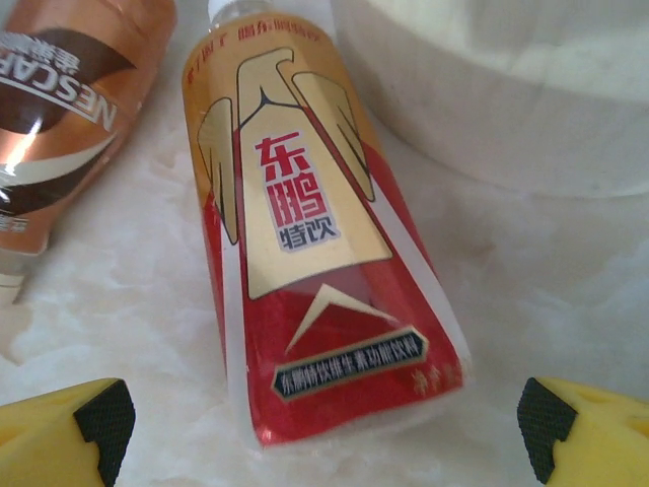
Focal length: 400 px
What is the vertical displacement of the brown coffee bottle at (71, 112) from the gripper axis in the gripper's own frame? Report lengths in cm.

5.3 cm up

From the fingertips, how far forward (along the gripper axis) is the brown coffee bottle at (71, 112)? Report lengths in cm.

~9.7 cm

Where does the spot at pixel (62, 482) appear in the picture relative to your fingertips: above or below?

below

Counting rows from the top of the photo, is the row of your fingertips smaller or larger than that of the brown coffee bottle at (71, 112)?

larger

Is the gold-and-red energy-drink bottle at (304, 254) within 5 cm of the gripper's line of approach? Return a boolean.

true

